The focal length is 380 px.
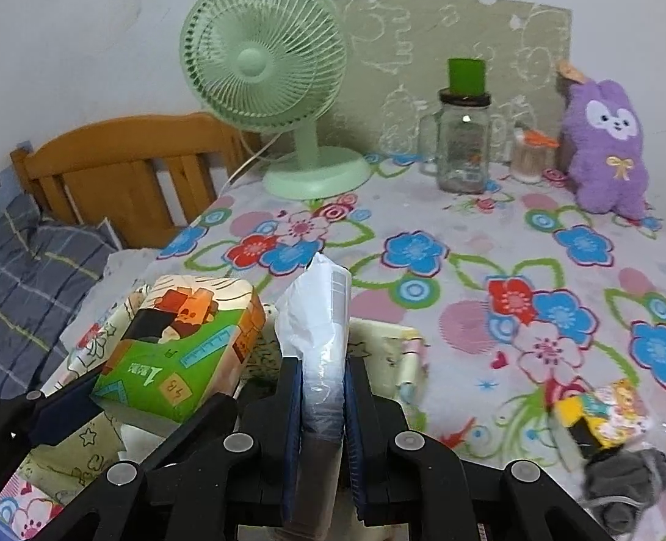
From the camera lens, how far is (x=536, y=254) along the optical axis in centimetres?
38.3

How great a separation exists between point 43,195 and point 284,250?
1.082 m

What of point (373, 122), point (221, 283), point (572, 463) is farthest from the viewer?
point (373, 122)

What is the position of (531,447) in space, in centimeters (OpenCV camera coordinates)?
(14.0, 12.3, 21.7)

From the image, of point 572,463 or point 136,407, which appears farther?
point 572,463

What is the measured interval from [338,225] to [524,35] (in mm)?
431

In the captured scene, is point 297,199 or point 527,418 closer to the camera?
point 527,418

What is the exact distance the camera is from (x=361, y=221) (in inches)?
18.59

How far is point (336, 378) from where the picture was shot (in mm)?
110

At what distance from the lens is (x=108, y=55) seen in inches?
25.34

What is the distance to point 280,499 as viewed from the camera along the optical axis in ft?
0.214

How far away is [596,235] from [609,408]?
0.927ft

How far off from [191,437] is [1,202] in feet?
4.502

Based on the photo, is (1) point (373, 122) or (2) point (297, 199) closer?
(2) point (297, 199)

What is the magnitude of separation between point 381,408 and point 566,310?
302 millimetres

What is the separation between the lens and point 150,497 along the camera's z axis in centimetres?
6.2

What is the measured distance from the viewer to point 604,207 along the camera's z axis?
0.426 metres

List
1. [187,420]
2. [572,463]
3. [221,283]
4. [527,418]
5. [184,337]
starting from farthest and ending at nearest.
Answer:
[527,418] > [572,463] > [221,283] > [184,337] > [187,420]

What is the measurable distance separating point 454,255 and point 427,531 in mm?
367

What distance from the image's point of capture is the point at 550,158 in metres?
0.549

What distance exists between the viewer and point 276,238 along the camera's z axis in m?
0.462

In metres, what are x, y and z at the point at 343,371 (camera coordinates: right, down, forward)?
(0.003, 0.031, 0.112)

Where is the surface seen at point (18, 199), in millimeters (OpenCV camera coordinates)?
(-1070, -247, 933)
